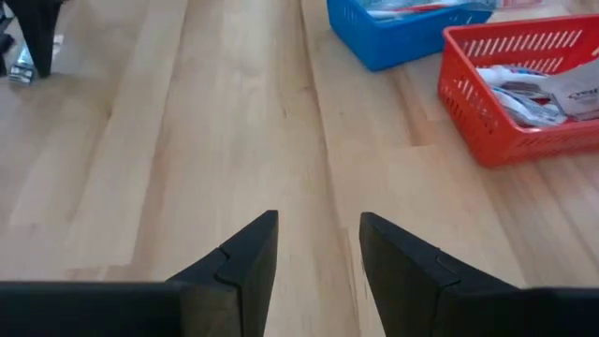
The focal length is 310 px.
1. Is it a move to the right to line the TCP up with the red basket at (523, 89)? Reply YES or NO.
YES
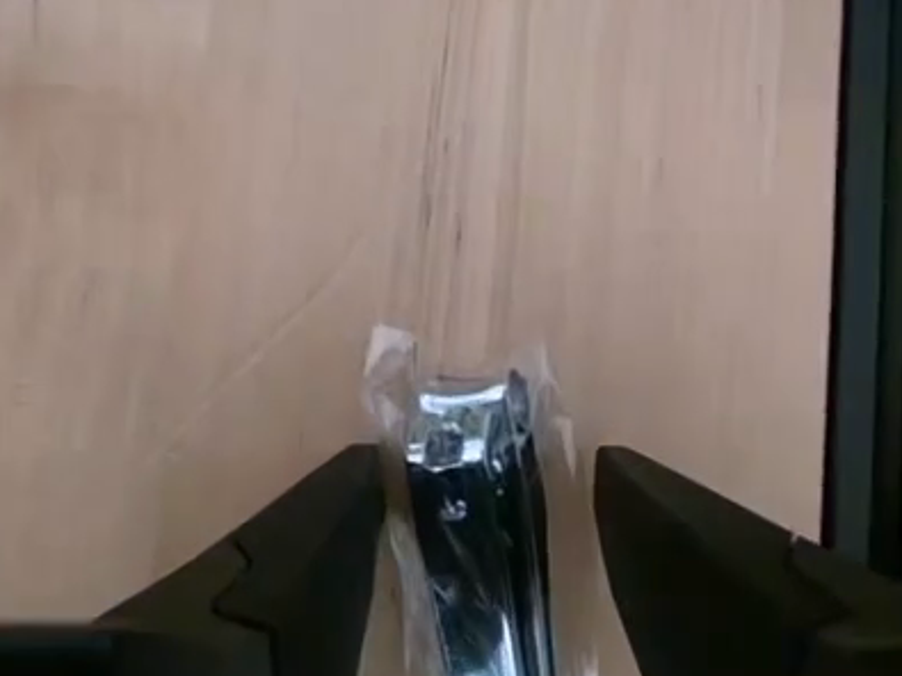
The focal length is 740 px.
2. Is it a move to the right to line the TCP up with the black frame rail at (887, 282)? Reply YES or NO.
YES
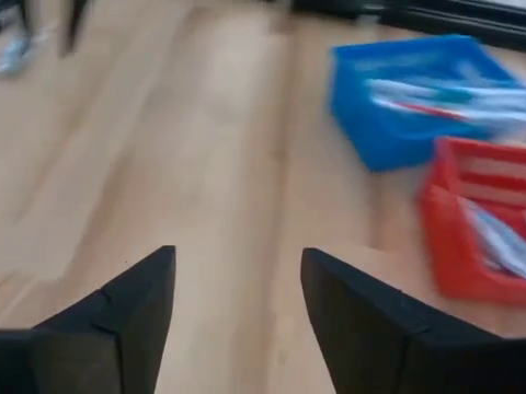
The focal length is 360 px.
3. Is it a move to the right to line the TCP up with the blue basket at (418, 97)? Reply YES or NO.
YES
